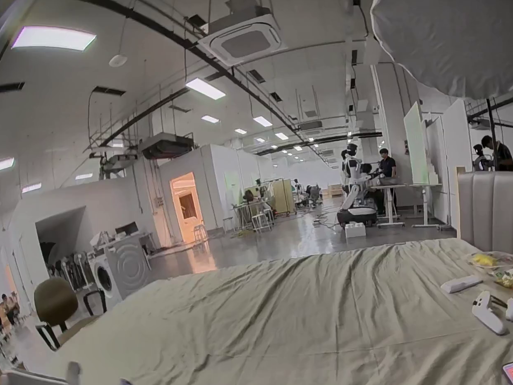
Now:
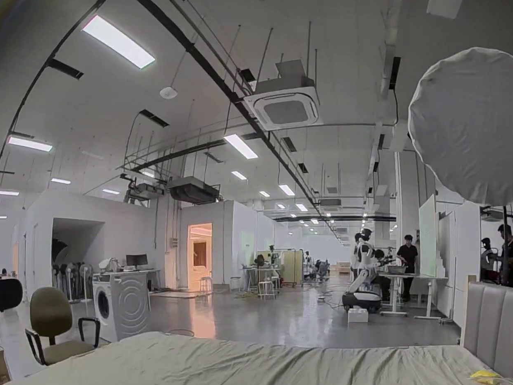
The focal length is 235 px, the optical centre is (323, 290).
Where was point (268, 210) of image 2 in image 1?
[248, 146]
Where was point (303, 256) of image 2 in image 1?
[292, 184]
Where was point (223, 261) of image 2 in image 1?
[212, 206]
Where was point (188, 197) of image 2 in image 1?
[162, 153]
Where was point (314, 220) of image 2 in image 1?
[297, 147]
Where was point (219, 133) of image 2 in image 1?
[180, 82]
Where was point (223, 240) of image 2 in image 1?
[208, 186]
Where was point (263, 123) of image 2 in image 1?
[224, 60]
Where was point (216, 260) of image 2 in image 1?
[205, 207]
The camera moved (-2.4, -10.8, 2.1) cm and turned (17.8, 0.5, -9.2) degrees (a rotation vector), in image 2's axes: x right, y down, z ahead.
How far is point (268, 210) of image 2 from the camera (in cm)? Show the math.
In image 1: (248, 146)
Lens distortion: too large to triangulate
Estimated depth ≈ 790.7 cm
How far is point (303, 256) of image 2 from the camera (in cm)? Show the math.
In image 1: (292, 184)
Lens distortion: too large to triangulate
Estimated depth ≈ 740.9 cm
